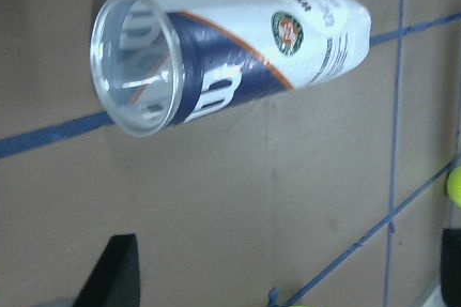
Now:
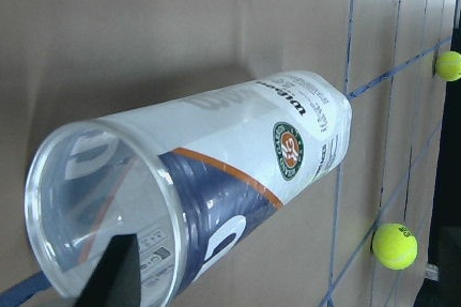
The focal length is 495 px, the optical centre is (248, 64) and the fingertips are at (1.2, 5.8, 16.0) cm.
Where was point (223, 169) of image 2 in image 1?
[218, 32]
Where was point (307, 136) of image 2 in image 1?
[308, 26]
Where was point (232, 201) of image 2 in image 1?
[227, 56]
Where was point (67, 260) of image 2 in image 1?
[120, 98]
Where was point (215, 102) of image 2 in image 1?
out of view
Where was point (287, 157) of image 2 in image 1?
[284, 37]
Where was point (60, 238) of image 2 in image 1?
[115, 80]
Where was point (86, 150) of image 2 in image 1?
[134, 28]
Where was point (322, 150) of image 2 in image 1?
[327, 42]
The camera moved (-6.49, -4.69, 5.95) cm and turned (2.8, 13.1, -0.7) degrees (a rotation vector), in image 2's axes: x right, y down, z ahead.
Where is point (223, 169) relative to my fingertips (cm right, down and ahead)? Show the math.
Same point in image 1: (218, 32)
Lens distortion: small
Corrected for the turn = (218, 32) rotated by (-2.8, -13.1, 0.7) degrees = (101, 54)
Parallax in x = 101 − 223 = -122 px
Pixels from centre = 101 − 248 = -147 px
Depth = (focal length × move right − pixels from centre × move ahead) / parallax = (495 × (-6.49) − (-147) × 5.95) / (-122) = (-3212.55 − (-874.65)) / (-122) = -2337.9 / (-122) = 19.2 cm
Right of the camera = (x − centre x) × depth / focal length = (223 − 248) × 19.2 / 495 = -1.0 cm
Down from the camera = (y − centre y) × depth / focal length = (169 − 64) × 19.2 / 495 = 4.1 cm
From the fingertips = (right, down, depth) − fingertips = (-1.0, 4.1, 19.2) − (1.2, 5.8, 16.0) = (-2.2, -1.7, 3.2) cm
Between the fingers? no
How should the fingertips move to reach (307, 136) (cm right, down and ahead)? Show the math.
Same point in image 1: (308, 26)
Lens distortion: small
Corrected for the turn = (308, 26) rotated by (-2.8, -13.1, 0.7) degrees = (195, 50)
Parallax in x = 195 − 307 = -112 px
Pixels from centre = 195 − 248 = -53 px
Depth = (focal length × move right − pixels from centre × move ahead) / parallax = (495 × (-6.49) − (-53) × 5.95) / (-112) = (-3212.55 − (-315.35)) / (-112) = -2897.2 / (-112) = 25.9 cm
Right of the camera = (x − centre x) × depth / focal length = (307 − 248) × 25.9 / 495 = 3.1 cm
Down from the camera = (y − centre y) × depth / focal length = (136 − 64) × 25.9 / 495 = 3.8 cm
From the fingertips = (right, down, depth) − fingertips = (3.1, 3.8, 25.9) − (1.2, 5.8, 16.0) = (1.9, -2.0, 9.9) cm
Between the fingers? no
